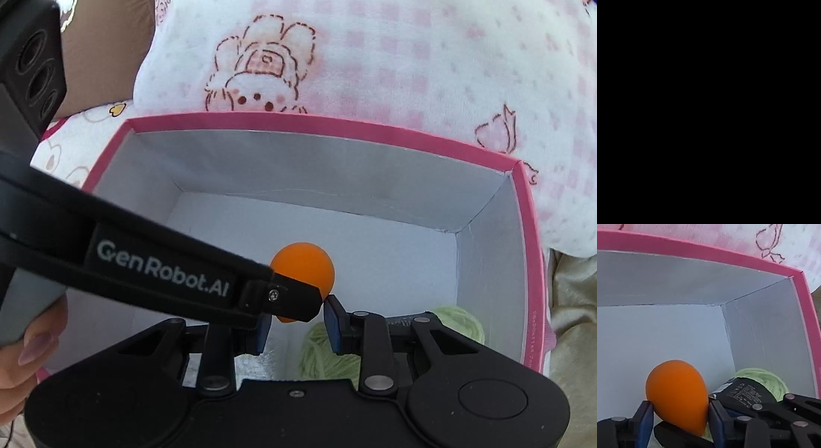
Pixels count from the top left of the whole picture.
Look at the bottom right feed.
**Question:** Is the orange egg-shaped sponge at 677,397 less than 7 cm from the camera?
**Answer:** no

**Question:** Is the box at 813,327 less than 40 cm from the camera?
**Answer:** yes

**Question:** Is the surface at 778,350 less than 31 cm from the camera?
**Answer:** yes

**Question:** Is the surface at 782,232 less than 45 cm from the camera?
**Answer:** yes

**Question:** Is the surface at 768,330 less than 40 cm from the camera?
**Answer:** yes

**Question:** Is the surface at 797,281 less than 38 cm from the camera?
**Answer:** yes

